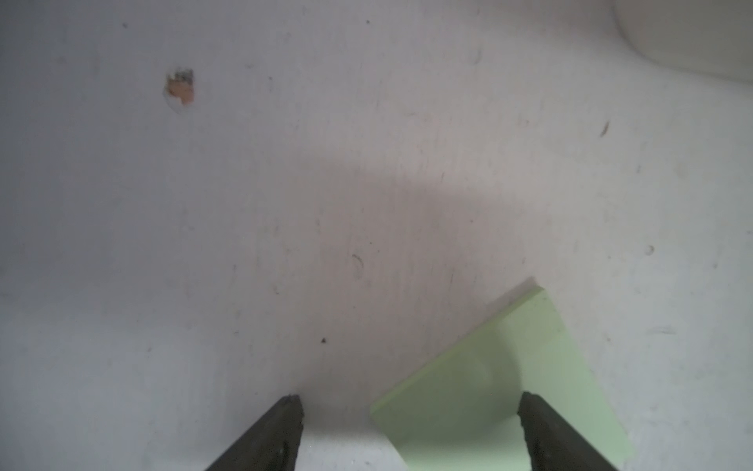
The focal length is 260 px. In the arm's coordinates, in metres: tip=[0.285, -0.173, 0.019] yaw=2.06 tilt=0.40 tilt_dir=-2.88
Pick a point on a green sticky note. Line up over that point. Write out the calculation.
Green sticky note: pixel (448, 419)
Where the gripper would land: (393, 392)
Gap right in the image ≈ 0.020 m
Gap up in the image ≈ -0.011 m
Image right, in the arm's axes = (cos(yaw), sin(yaw)) = (cos(2.06), sin(2.06)) = (-0.470, 0.883)
Image up, in the arm's axes = (-sin(yaw), cos(yaw)) = (-0.883, -0.470)
Move = gap right * image right + gap up * image up = 0.020 * (-0.470, 0.883) + (-0.011) * (-0.883, -0.470) = (0.000, 0.023) m
New position = tip + move = (0.285, -0.173) + (0.000, 0.023) = (0.285, -0.150) m
Distance to move = sqrt(0.000^2 + 0.023^2) = 0.023 m
Already lined up (within 0.02 m)? 0.023 >= 0.02, so no
